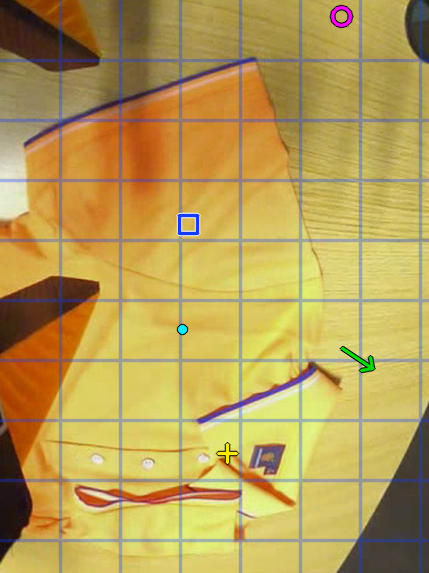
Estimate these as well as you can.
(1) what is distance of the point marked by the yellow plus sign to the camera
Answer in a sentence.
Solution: The camera sees the point marked by the yellow plus sign at a depth of 32.7 centimeters.
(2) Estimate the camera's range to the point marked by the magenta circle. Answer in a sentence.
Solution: By my estimate, the point marked by the magenta circle is 20.6 centimeters from the camera.
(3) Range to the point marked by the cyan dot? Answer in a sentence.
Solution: The camera is separated from the point marked by the cyan dot by 27.2 centimeters.
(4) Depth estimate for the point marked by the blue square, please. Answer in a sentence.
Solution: In this image, the depth of the point marked by the blue square is roughly 24.8 centimeters.
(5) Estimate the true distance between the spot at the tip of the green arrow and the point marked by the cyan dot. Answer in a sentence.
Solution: A straight line from the spot at the tip of the green arrow to the point marked by the cyan dot would be 19.0 centimeters long.
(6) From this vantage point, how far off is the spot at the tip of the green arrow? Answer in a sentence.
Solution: Seen from the camera, the spot at the tip of the green arrow lies at a depth of 33.3 centimeters.
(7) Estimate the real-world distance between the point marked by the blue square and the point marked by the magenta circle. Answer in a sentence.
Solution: Between the point marked by the blue square and the point marked by the magenta circle, the distance is 17.1 centimeters.
